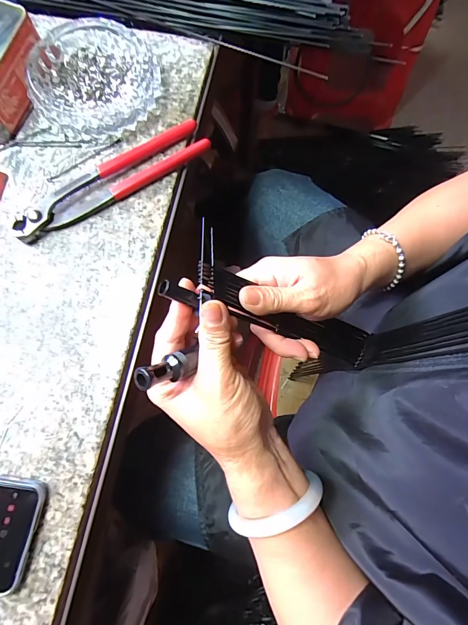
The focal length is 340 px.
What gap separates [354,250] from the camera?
28.0 cm

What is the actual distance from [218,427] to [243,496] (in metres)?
0.052

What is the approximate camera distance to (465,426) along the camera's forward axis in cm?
18.8

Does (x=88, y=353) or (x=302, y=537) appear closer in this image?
(x=302, y=537)

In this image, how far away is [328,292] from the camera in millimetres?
246

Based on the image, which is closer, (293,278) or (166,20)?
(293,278)

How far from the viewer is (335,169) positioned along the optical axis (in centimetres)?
119.2

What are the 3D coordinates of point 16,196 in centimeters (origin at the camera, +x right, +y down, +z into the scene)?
(-21.2, -11.2, 32.7)

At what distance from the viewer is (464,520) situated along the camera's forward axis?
0.150 meters

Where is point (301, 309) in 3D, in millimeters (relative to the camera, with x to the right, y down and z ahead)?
(49, -3, 245)

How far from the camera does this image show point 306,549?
218 millimetres

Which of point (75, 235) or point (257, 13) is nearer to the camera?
point (75, 235)

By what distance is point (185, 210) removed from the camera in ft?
3.345

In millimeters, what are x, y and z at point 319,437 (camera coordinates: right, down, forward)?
(75, 110, 295)

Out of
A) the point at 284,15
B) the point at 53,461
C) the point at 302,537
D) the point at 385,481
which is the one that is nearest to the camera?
the point at 385,481

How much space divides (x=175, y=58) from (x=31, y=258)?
0.873 ft

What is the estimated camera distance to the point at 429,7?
952mm

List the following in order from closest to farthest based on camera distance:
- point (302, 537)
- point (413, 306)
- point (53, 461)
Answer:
point (302, 537)
point (53, 461)
point (413, 306)

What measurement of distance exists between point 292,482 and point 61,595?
193mm

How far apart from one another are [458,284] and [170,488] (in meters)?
0.370

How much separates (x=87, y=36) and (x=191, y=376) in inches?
14.89

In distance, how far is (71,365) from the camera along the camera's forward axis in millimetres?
287

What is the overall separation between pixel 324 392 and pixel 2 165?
41.6cm
